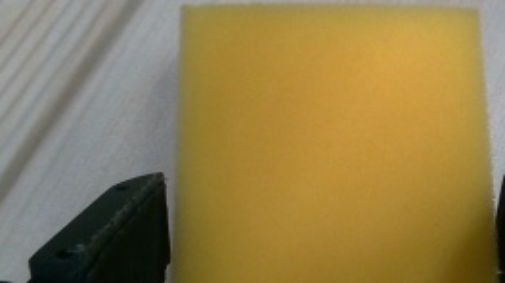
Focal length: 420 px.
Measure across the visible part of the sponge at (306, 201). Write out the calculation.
Real span ≈ 6.1 cm
Endpoints: (176, 201), (490, 201)
Apparent span = 490 - 176 = 314 px
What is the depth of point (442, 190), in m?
0.093
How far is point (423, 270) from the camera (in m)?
0.078
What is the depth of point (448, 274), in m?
0.078
